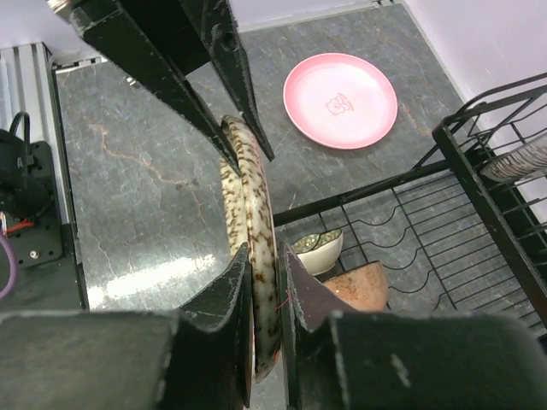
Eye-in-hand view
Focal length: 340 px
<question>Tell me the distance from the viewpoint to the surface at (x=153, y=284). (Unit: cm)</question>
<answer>47.5 centimetres</answer>
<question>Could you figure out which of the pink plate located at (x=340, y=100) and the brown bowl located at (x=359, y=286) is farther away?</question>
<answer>the pink plate</answer>
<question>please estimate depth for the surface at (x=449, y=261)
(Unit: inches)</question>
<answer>19.8 inches</answer>
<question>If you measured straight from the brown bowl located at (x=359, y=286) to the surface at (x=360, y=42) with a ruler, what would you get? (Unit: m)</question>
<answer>0.517 metres</answer>
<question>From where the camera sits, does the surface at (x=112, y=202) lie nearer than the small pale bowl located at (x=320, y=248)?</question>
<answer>no</answer>
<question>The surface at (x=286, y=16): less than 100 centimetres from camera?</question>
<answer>yes</answer>
